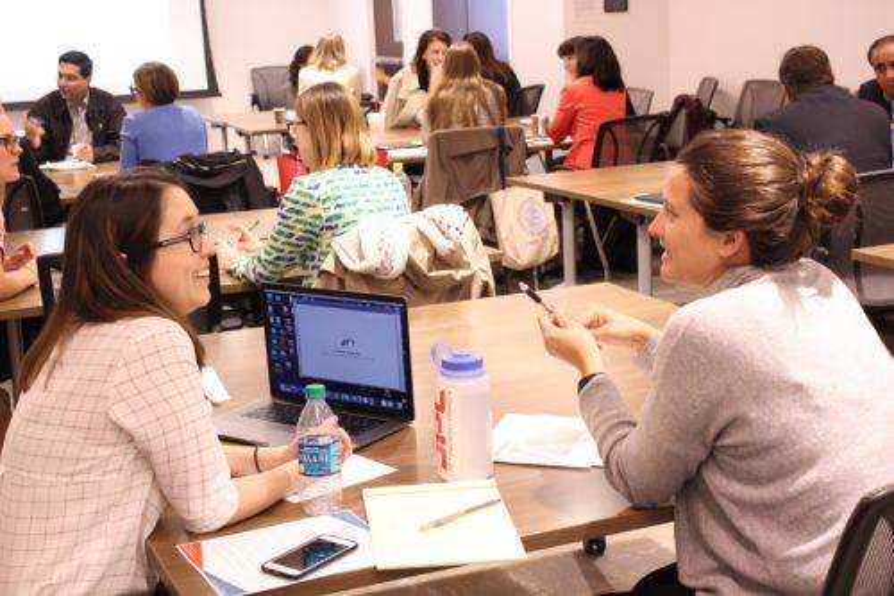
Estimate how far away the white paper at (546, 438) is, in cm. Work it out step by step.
Endpoints: (492, 436), (595, 443)
True size: about 18.0 cm
Size in the image = sqrt((595 - 492)^2 + (443 - 436)^2) = 103 px
Focal length: about 1170 px
Distance = focal length * true size / size in the image = 1170 * 18.0 / 103 = 204.5 cm
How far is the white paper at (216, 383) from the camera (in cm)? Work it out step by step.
Endpoints: (202, 367), (223, 403)
True size: about 8.5 cm
Size in the image = sqrt((223 - 202)^2 + (403 - 367)^2) = 42 px
Distance = focal length * true size / size in the image = 1170 * 8.5 / 42 = 236.8 cm
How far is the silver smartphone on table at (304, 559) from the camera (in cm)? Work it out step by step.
Endpoints: (261, 568), (358, 545)
True size: about 14.1 cm
Size in the image = sqrt((358 - 261)^2 + (568 - 545)^2) = 100 px
Distance = focal length * true size / size in the image = 1170 * 14.1 / 100 = 165.0 cm
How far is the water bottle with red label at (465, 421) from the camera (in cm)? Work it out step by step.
Endpoints: (459, 349), (465, 480)
True size: about 20.7 cm
Size in the image = sqrt((465 - 459)^2 + (480 - 349)^2) = 131 px
Distance = focal length * true size / size in the image = 1170 * 20.7 / 131 = 184.9 cm
